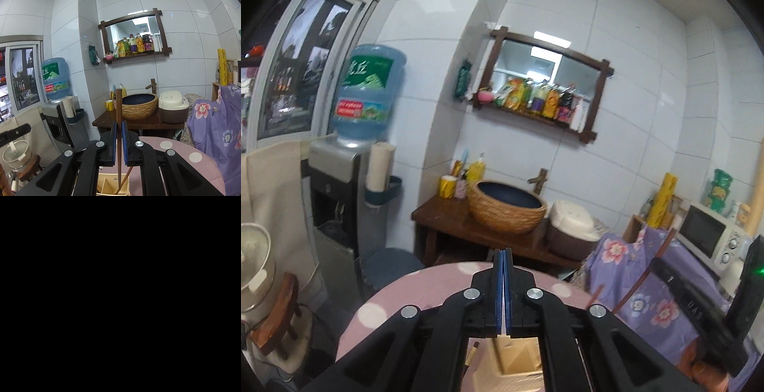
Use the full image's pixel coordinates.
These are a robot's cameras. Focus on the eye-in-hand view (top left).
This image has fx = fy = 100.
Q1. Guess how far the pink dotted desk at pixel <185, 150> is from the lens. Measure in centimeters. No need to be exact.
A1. 40 centimetres

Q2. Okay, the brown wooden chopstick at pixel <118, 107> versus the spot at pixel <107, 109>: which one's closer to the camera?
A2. the brown wooden chopstick at pixel <118, 107>

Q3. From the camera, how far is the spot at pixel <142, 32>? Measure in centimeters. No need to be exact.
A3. 95 centimetres

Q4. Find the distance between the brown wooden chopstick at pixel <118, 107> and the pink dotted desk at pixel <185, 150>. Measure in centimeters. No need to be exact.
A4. 51 centimetres

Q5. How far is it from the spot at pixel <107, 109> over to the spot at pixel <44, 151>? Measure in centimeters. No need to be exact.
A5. 93 centimetres

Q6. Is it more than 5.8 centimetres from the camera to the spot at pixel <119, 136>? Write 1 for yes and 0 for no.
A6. 1

